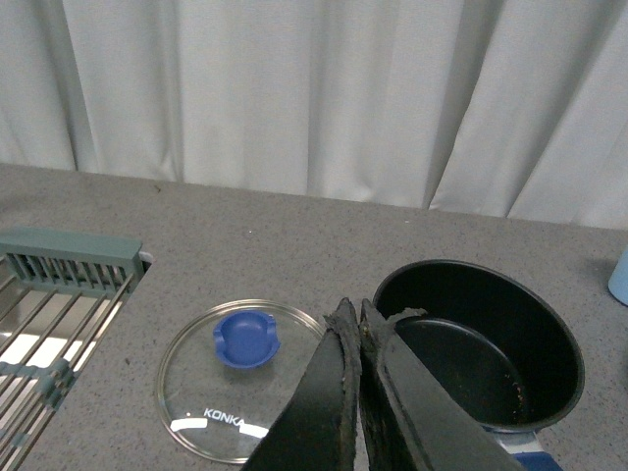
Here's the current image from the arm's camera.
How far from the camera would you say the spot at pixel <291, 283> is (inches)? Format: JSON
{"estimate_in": 18.8}
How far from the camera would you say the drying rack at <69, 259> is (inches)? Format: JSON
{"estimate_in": 20.1}
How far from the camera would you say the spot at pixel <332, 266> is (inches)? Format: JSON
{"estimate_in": 19.9}
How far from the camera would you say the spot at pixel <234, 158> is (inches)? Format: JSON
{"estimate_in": 23.9}
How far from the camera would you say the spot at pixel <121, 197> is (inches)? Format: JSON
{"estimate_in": 23.8}
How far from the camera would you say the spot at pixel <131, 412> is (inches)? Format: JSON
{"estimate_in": 13.3}
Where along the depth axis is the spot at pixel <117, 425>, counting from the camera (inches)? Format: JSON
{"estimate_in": 12.9}
